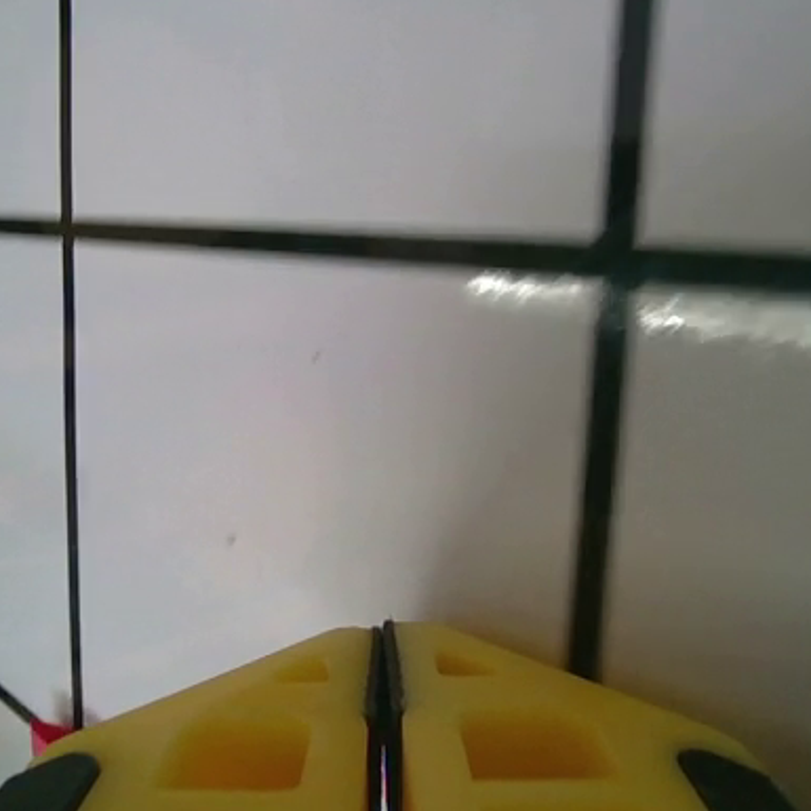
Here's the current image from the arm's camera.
Q1. which direction should the robot hand go, and how much, to face the glossy tile @ (335, 36) straight on
A1. 0.6 centimeters left and 6.3 centimeters up

Q2. How much farther forward along the gripper's pointing direction is the glossy tile @ (335, 36) than the fingertips?
A2. Approx. 3.5 centimeters

